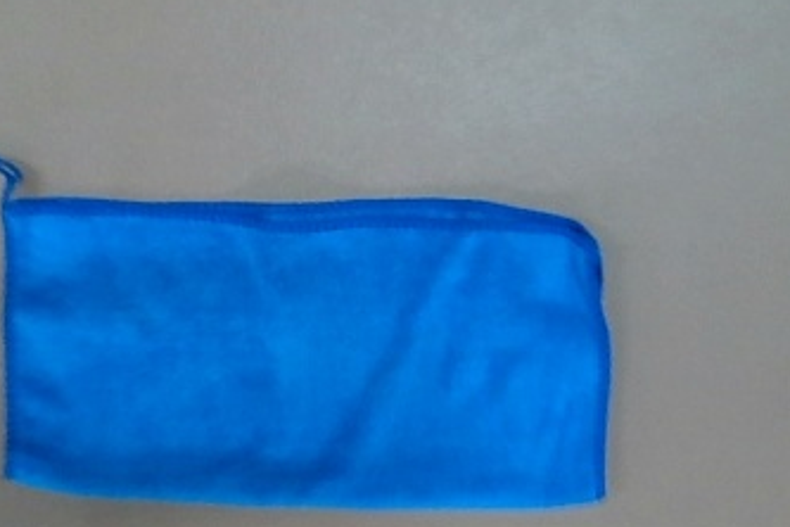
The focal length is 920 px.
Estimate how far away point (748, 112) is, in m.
0.413
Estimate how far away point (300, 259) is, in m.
0.433
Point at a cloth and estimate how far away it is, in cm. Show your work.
Pixel: (347, 352)
Edge pixels: (6, 323), (608, 354)
Size in the image = √((608 - 6)² + (354 - 323)²) = 603 px
Actual size ≈ 29.0 cm
Distance from the camera = focal length × actual size / size in the image = 920 × 29.0 / 603 = 44.2 cm
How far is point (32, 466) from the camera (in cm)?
46.1
